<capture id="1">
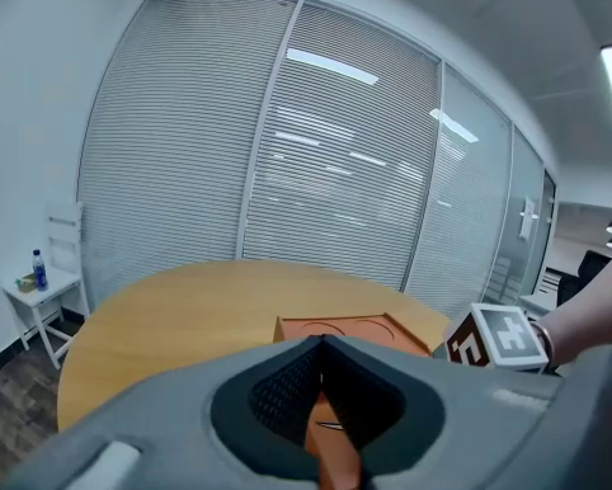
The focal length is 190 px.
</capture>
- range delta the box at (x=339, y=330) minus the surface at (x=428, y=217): -84.6 cm
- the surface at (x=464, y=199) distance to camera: 119.8 cm
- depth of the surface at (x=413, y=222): 115.6 cm
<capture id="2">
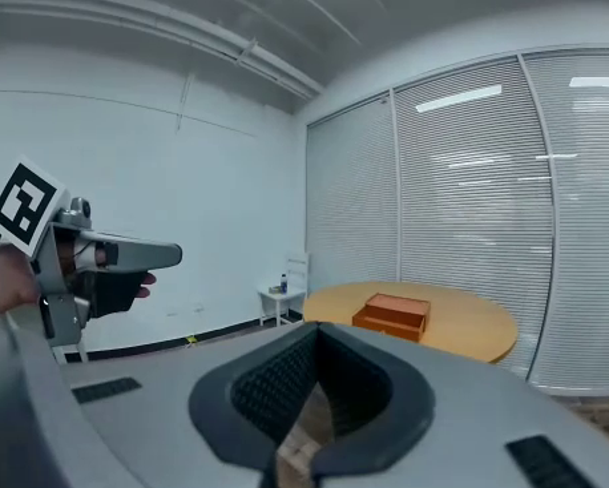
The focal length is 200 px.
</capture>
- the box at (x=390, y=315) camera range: 73.4 cm
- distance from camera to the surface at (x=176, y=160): 160.8 cm
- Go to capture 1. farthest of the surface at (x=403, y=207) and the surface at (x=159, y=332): the surface at (x=403, y=207)
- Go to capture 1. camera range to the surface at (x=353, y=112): 93.9 cm
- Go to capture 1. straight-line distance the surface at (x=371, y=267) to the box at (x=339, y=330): 91.9 cm
